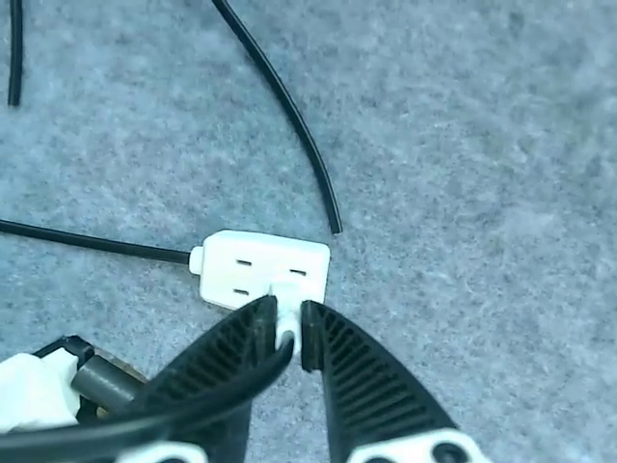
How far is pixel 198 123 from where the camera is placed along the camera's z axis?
0.17 metres

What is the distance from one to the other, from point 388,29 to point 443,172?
0.06 meters

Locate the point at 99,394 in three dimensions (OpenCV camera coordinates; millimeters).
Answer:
(-94, 70, 187)

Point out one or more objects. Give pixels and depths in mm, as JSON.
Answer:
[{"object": "held plug", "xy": [286, 329], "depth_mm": 121}]

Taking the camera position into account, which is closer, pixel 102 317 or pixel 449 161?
pixel 449 161

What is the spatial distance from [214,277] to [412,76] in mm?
107

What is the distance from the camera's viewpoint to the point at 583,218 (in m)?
0.17

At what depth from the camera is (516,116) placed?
6.33 inches

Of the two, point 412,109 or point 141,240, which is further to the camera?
point 141,240

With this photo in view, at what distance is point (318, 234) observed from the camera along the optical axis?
6.96 inches

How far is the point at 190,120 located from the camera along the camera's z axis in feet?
0.57

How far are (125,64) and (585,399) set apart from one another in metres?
0.23

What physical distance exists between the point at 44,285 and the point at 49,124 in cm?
7.1

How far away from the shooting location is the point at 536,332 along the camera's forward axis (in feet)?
0.57

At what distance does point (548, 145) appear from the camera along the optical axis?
161mm

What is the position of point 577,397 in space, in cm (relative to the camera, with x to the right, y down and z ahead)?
(10.6, 6.8, 17.8)

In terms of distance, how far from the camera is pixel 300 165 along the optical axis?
0.17 metres
